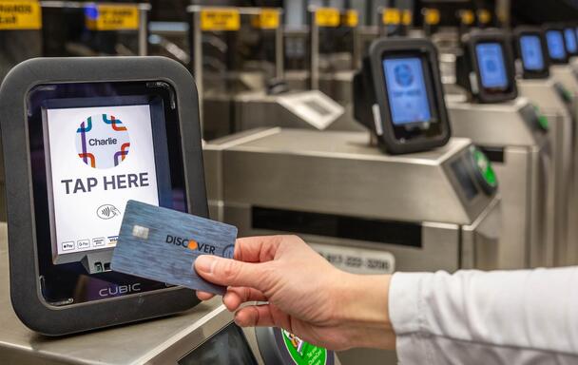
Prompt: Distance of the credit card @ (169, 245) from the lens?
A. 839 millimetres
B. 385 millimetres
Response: A.

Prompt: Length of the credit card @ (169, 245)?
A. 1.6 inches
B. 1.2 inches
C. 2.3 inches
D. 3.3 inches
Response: D.

